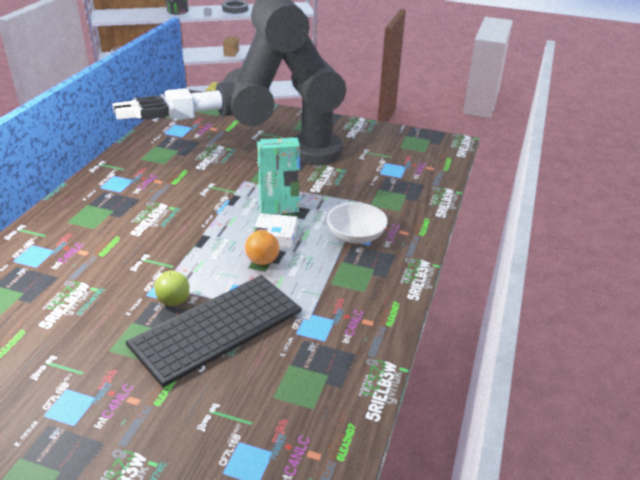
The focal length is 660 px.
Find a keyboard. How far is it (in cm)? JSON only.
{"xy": [211, 329], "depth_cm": 119.2}
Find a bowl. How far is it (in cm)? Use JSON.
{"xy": [356, 222], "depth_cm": 150.3}
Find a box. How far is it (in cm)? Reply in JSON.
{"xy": [279, 175], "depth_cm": 147.6}
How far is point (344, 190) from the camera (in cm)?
162.9
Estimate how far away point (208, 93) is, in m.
1.59
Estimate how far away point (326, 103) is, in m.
1.64
